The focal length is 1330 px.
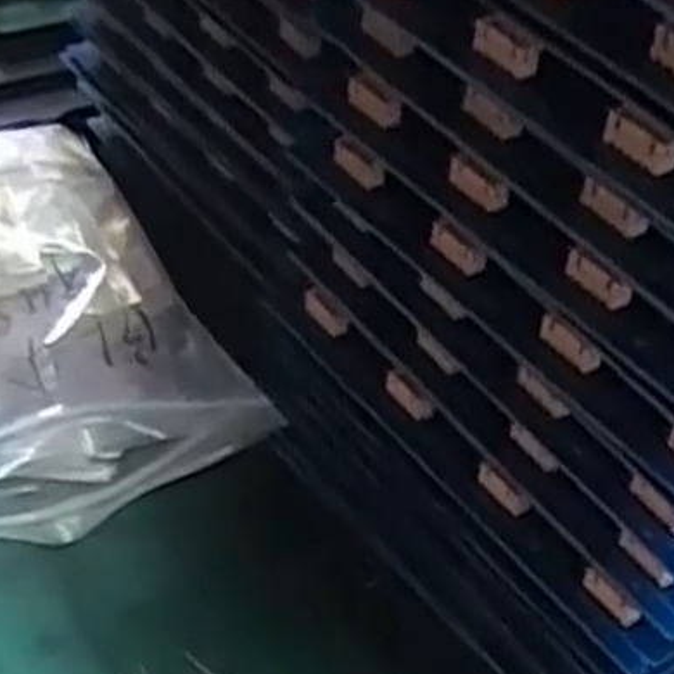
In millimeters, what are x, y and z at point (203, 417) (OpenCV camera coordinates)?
(-45, 27, 449)

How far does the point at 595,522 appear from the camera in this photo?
1.064 ft

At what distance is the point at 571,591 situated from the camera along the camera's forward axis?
0.334 meters

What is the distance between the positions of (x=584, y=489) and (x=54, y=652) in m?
0.179

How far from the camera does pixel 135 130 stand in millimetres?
575

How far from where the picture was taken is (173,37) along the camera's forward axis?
0.502 metres

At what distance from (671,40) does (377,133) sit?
10.8 cm

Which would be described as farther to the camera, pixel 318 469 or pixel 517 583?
pixel 318 469

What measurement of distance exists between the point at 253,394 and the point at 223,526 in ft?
0.218

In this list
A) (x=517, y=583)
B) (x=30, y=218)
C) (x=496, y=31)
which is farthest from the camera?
(x=30, y=218)

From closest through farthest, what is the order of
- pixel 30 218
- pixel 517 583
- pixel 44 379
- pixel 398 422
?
pixel 517 583
pixel 398 422
pixel 44 379
pixel 30 218

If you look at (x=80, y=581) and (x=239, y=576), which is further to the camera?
(x=239, y=576)

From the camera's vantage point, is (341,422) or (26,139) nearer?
(341,422)

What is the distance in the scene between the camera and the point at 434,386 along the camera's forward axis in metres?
0.366

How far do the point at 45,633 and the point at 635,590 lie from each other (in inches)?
7.43

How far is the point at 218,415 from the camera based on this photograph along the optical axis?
1.478ft

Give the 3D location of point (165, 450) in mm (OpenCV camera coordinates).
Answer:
(-57, 38, 442)

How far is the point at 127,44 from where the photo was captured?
0.539 meters

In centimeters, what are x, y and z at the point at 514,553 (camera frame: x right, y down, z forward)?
(4.7, 5.8, 35.3)

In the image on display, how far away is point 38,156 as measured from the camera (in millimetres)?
556

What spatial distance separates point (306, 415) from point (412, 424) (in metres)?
0.065

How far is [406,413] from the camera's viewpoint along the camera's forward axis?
0.381 meters

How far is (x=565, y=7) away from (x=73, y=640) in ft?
0.803
